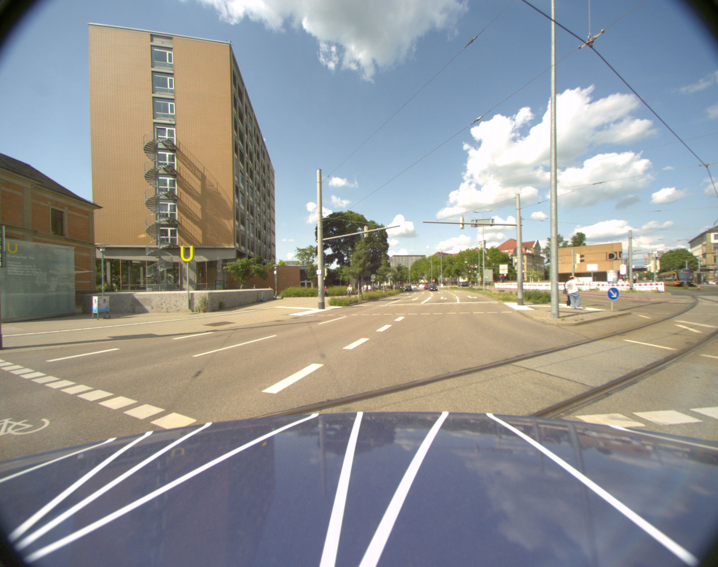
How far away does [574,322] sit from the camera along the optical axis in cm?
950

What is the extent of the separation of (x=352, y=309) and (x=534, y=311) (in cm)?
1204

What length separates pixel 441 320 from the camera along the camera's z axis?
1233cm

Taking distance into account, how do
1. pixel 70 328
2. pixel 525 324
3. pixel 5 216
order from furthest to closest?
pixel 5 216, pixel 70 328, pixel 525 324

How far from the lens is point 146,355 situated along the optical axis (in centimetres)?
701

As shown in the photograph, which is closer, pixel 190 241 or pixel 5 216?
pixel 5 216

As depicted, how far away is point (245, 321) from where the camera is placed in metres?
14.1

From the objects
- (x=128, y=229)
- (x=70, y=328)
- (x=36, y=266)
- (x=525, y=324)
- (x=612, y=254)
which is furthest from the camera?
(x=612, y=254)

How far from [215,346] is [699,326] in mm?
16475

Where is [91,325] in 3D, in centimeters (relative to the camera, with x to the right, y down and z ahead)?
(-1299, 191, 1220)

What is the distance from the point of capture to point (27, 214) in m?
20.6

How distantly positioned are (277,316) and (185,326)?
16.3ft

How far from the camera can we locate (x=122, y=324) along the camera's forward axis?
12666 millimetres

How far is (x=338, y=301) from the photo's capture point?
22366 mm

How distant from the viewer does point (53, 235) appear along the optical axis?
2335 cm

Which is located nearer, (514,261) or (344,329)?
(344,329)

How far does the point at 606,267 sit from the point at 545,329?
4948cm

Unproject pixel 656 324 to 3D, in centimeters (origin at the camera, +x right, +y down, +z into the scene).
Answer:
(1094, 140, 932)

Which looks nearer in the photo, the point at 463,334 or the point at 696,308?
the point at 463,334

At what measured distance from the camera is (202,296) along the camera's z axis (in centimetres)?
1672

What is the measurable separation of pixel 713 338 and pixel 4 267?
20705 mm

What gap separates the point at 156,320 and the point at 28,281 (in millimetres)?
6637

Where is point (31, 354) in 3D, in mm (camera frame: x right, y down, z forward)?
(-9963, 2067, 7648)
